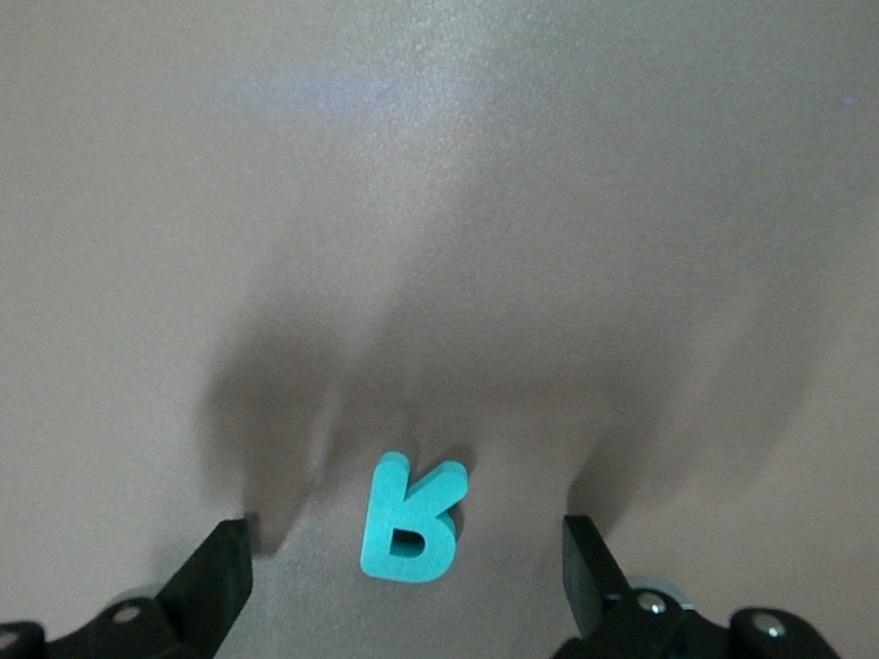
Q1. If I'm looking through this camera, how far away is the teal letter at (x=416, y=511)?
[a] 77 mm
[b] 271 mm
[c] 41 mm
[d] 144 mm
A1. [d] 144 mm

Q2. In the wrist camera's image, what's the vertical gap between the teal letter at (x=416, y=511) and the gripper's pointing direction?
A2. 13 mm up

